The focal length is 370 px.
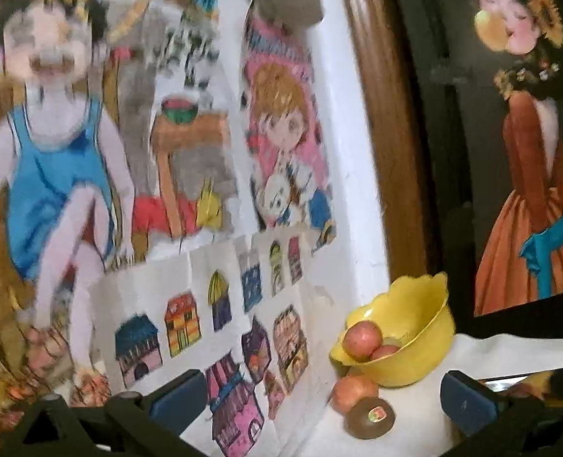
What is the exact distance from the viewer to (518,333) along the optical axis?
924 mm

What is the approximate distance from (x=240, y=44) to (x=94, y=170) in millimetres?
274

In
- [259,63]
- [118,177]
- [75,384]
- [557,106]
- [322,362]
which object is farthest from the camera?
[557,106]

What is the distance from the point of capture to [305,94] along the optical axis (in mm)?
582

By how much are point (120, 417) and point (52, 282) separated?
16.2cm

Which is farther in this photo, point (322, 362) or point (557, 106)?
point (557, 106)

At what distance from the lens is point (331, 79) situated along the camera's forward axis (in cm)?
69.4

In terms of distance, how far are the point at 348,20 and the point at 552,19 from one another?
0.825 meters

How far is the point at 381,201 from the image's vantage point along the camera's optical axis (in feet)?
2.293

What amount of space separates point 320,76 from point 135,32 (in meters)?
0.453

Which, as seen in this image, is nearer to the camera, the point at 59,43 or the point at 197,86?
the point at 59,43

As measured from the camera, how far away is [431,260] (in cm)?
79.8

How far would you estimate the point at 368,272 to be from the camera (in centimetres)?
73.6

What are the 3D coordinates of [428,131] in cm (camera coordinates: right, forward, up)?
(35.7, 84.2, 25.5)

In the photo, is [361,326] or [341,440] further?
[361,326]

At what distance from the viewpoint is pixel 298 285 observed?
504mm

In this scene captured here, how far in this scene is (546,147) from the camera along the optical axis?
2.833 ft

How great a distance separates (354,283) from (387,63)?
45.2cm

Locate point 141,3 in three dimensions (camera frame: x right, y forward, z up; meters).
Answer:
(-0.136, 0.279, 0.216)

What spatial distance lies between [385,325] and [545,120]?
0.821 metres

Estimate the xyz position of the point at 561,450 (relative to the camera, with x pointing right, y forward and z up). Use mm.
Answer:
(59, 49, -45)

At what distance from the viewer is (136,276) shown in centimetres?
26.1

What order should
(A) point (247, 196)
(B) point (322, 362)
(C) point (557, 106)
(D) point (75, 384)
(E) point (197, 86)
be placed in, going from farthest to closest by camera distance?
(C) point (557, 106)
(B) point (322, 362)
(A) point (247, 196)
(E) point (197, 86)
(D) point (75, 384)
